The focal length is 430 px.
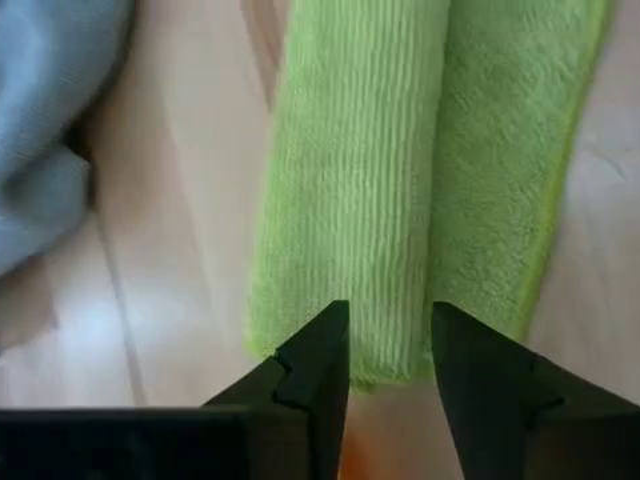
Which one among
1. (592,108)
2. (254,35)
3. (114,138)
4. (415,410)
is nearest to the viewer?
(592,108)

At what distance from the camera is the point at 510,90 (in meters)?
0.117

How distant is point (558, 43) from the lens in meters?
0.112

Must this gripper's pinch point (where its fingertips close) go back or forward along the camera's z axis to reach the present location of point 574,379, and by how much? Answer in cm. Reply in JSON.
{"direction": "back", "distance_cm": 4.5}

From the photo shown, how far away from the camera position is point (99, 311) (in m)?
0.192

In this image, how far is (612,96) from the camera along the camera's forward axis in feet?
0.354

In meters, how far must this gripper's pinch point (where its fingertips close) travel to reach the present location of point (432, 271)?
0.025

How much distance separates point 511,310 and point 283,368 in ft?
0.248

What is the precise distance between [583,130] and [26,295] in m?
0.240

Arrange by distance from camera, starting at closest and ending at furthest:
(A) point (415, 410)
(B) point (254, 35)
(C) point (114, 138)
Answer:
(A) point (415, 410) → (B) point (254, 35) → (C) point (114, 138)

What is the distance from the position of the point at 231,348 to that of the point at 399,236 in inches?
3.21

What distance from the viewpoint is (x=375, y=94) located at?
11.6cm

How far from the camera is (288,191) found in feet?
0.426

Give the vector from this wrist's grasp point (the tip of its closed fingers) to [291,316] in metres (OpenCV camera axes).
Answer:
(-0.027, 0.003, 0.021)

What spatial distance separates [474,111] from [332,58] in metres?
0.043

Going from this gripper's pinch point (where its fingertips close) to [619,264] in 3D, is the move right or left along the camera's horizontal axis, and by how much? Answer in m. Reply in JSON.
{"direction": "right", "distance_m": 0.060}

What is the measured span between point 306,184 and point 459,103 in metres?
0.050

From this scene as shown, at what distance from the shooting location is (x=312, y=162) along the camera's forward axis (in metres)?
0.126

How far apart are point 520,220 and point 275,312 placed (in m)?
0.076

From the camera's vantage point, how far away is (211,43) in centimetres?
16.5

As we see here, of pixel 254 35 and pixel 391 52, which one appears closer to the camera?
pixel 391 52

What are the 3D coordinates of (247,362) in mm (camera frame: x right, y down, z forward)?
(-26, 44, 158)

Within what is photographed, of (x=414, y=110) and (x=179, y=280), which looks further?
(x=179, y=280)

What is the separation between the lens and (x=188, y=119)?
0.558 feet

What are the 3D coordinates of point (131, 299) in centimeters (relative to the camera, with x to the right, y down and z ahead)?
(-7.7, 2.5, 18.3)

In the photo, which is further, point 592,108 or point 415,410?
point 415,410

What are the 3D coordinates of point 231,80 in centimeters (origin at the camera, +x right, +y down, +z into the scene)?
(-3.2, -5.8, 16.1)
